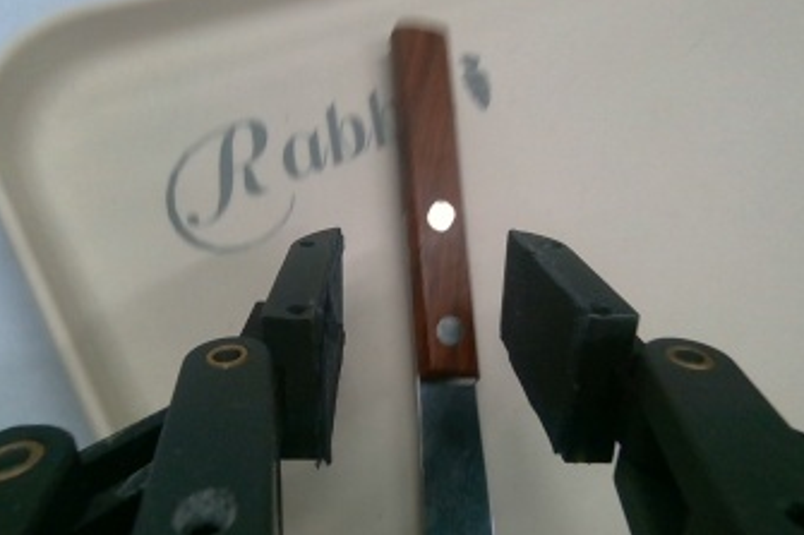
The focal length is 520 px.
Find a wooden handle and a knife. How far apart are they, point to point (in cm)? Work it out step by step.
Wooden handle: pixel (426, 128), depth ≈ 13.6 cm
Knife: pixel (454, 488), depth ≈ 11.0 cm
Difference across the image ≈ 8.3 cm
Depth difference = 13.6 - 11.0 = 2.6 cm
Straight-line distance = √(difference across the image² + depth difference²) = √(8.3² + 2.6²) = 8.7 cm
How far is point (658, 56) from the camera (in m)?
0.182
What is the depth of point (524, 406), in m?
0.123
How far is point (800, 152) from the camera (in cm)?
17.9
